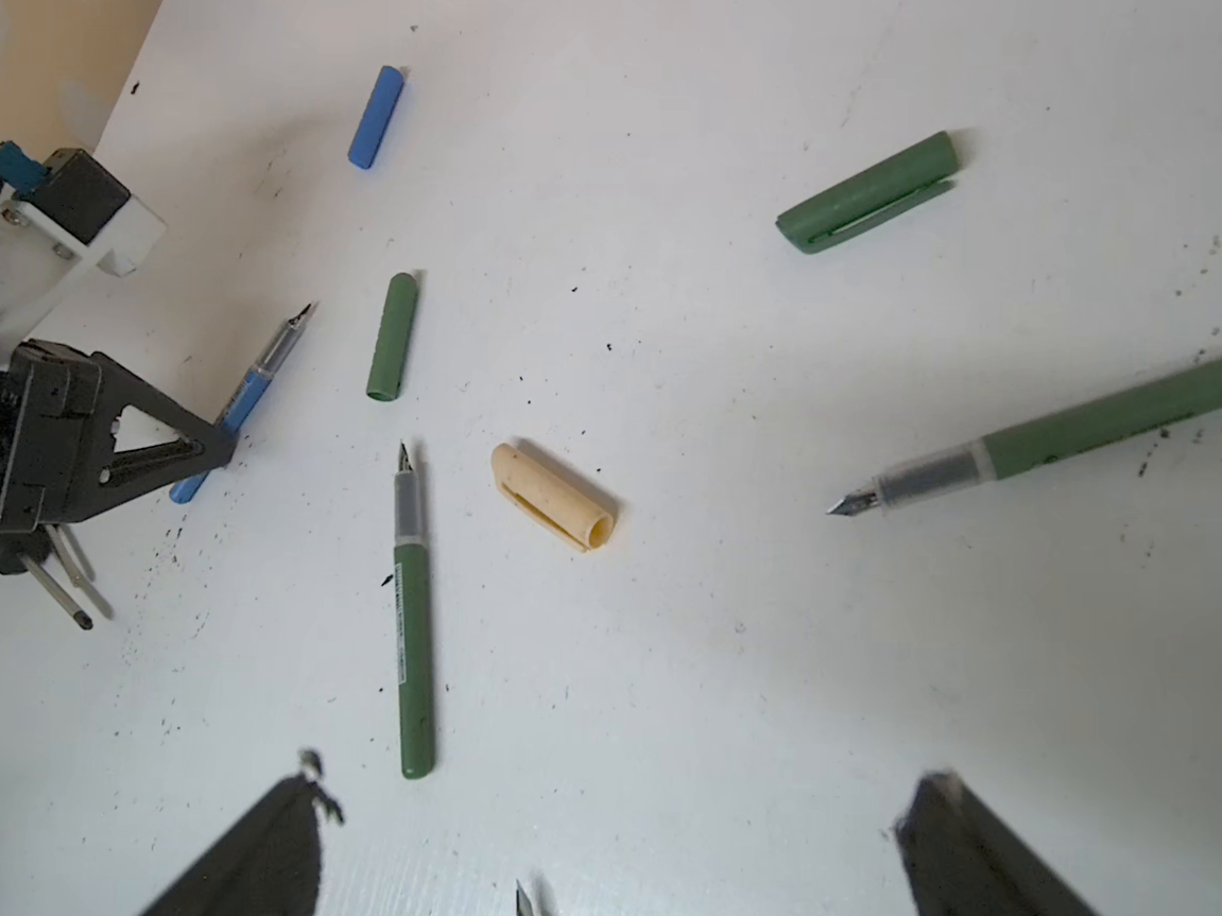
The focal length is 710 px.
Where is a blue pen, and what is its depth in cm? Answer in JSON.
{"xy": [260, 374], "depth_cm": 37.9}
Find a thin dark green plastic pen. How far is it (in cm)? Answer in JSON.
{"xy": [409, 542], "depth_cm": 28.8}
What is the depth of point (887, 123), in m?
0.250
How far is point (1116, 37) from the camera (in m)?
0.221
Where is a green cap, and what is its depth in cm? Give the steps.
Location: (401, 299)
Opposite edges: (381, 400), (406, 272)
Span in pixels = √((406 − 381)² + (400 − 272)²) = 130 px
Physical span ≈ 6.0 cm
Depth = focal length × physical span / span in pixels = 710 × 6.0 / 130 = 32.8 cm
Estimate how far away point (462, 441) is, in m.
0.302
